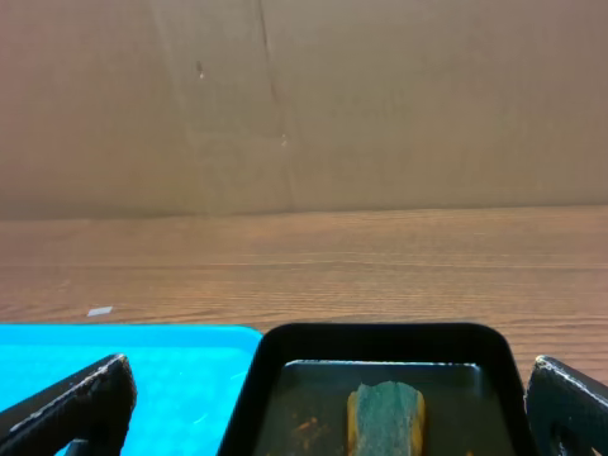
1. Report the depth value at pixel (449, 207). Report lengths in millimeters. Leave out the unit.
613
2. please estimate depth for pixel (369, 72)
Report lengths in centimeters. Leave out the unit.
54.5
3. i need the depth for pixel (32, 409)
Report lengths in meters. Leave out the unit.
0.069
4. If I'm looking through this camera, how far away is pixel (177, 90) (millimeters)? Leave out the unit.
610
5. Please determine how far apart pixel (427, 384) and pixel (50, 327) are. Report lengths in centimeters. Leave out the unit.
37.9
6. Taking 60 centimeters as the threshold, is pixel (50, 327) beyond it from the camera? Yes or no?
no
